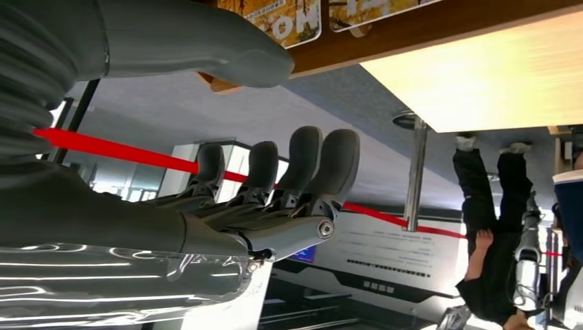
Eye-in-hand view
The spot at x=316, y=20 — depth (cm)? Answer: Approx. 10.7 centimetres.
